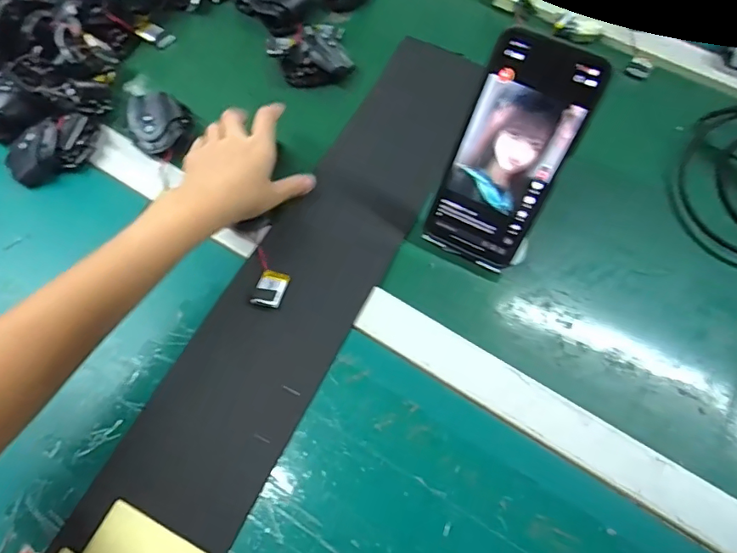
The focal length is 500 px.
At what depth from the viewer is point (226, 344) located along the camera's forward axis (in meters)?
0.393

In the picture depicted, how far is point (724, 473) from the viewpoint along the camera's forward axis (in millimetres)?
365

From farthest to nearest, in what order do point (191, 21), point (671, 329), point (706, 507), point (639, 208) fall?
point (191, 21), point (639, 208), point (671, 329), point (706, 507)

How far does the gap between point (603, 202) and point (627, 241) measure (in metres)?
0.043

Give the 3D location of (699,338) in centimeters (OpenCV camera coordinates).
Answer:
(27.3, 5.2, 41.1)

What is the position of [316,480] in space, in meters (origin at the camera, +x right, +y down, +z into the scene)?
(-0.037, 0.146, 0.356)

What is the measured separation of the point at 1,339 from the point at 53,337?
24 mm

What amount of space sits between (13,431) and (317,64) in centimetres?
41.1

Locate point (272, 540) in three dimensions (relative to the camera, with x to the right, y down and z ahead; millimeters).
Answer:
(-65, 181, 340)

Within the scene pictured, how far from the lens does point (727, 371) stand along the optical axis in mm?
398

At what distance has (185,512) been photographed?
1.139 feet

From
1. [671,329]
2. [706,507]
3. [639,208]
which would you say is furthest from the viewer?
[639,208]

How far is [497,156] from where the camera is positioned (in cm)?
38.5

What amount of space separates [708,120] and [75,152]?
1.985 feet

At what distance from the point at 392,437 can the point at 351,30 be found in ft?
1.496

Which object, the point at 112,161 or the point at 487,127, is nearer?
the point at 487,127

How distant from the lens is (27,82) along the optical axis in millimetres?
465

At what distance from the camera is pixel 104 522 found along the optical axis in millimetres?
342

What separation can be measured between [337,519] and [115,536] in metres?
0.152

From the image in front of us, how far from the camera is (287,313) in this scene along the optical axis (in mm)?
403

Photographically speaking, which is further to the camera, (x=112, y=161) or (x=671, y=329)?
(x=112, y=161)

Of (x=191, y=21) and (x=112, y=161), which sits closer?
(x=112, y=161)

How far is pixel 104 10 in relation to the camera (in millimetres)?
514
